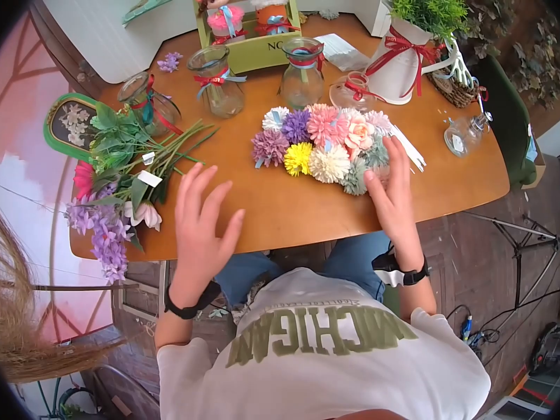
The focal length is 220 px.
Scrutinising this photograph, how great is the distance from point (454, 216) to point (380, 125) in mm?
1172

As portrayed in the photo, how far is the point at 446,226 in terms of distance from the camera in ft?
3.386

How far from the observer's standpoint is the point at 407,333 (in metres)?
0.196

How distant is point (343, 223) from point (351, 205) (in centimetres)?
3.4

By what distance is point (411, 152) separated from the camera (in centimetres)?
35.8

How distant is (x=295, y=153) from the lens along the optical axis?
334 mm

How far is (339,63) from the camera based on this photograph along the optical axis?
0.418 meters

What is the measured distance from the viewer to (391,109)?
395 mm

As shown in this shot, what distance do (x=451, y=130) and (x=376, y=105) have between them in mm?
195

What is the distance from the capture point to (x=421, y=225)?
1.057 metres

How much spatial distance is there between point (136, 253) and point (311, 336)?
33.4cm

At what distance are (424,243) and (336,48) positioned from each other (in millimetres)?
1124

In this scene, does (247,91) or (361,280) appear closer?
(247,91)

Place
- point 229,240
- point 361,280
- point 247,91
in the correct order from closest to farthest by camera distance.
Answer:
point 229,240
point 247,91
point 361,280

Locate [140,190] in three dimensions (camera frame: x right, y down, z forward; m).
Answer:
(-0.233, -0.032, 0.302)

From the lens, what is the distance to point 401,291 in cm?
35.6

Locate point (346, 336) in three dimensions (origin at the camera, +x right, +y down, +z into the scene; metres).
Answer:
(0.077, 0.150, 0.213)

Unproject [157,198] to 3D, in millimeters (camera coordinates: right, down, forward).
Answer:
(-242, -22, 373)

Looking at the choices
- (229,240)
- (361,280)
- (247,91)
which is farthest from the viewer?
(361,280)

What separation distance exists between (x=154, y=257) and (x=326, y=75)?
53.2cm

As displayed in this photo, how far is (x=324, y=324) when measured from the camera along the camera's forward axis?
23.7 centimetres
